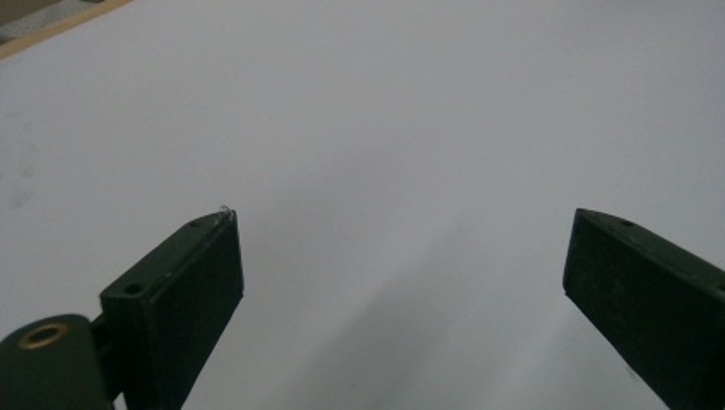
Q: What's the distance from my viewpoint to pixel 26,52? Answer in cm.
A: 30.6 cm.
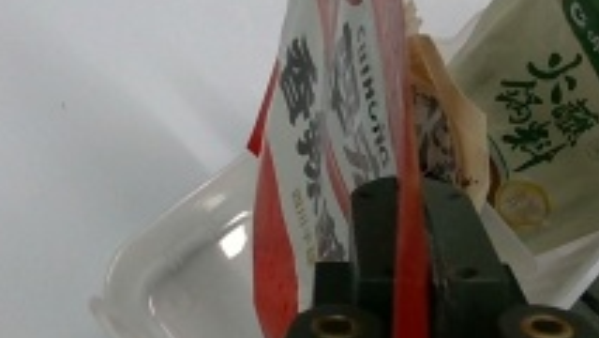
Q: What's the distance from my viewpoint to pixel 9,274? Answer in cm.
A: 31.4 cm.
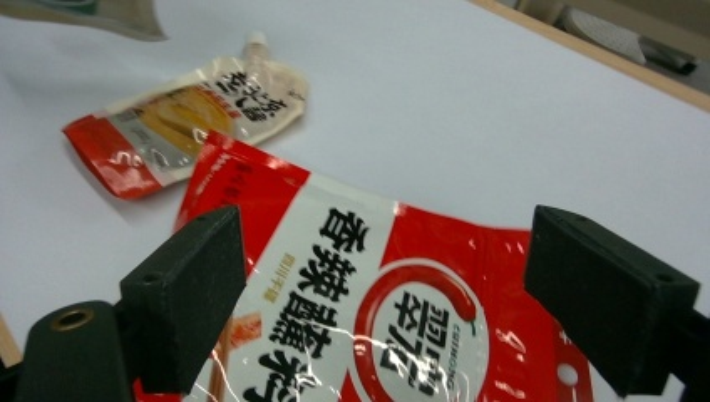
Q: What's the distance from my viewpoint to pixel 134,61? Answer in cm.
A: 29.2 cm.
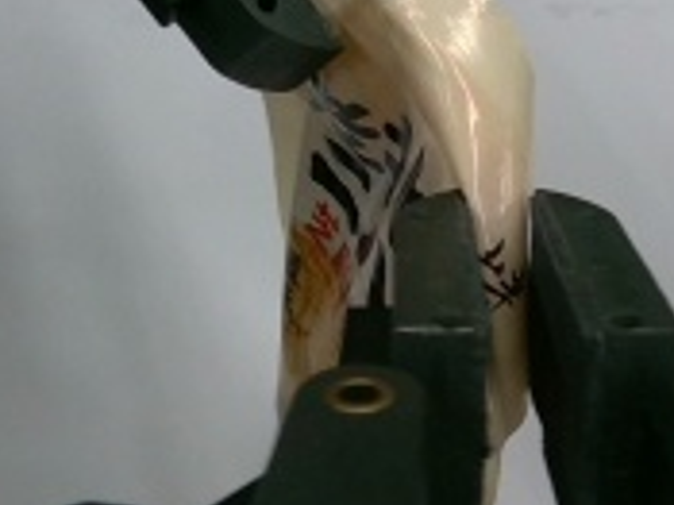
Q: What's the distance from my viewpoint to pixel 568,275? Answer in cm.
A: 8.3 cm.
